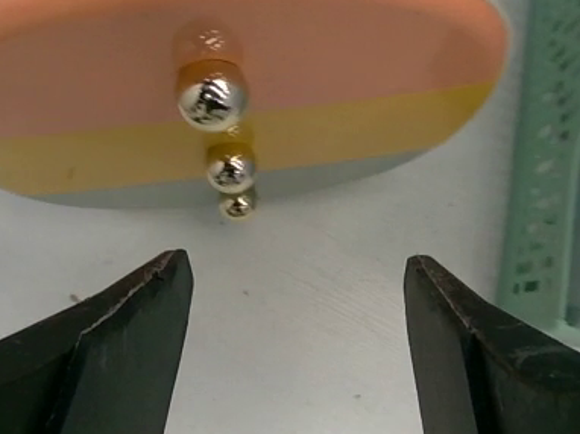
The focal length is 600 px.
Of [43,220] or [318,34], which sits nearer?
[318,34]

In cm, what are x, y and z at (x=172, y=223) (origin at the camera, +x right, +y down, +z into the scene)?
(-7.5, 0.4, 38.8)

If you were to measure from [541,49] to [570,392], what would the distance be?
0.38 metres

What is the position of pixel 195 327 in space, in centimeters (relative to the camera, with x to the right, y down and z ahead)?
(-5.9, 6.8, 37.7)

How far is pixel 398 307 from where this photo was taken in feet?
1.25

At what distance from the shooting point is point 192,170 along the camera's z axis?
0.28 metres

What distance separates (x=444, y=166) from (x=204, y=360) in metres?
0.20

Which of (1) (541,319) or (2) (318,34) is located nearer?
(2) (318,34)

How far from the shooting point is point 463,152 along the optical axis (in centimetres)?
40.1

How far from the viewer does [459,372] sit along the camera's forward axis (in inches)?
3.52

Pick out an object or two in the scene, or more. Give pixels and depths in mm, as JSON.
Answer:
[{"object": "drawer box", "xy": [192, 28], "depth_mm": 160}]

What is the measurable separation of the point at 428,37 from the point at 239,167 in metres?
0.10

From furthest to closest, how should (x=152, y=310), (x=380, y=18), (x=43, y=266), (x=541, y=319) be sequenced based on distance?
(x=43, y=266)
(x=541, y=319)
(x=380, y=18)
(x=152, y=310)

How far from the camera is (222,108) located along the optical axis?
0.18m

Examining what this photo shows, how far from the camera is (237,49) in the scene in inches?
6.78

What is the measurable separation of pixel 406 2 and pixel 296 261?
9.59 inches

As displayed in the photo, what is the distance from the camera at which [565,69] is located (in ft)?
1.13

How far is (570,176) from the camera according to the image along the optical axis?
1.022 feet
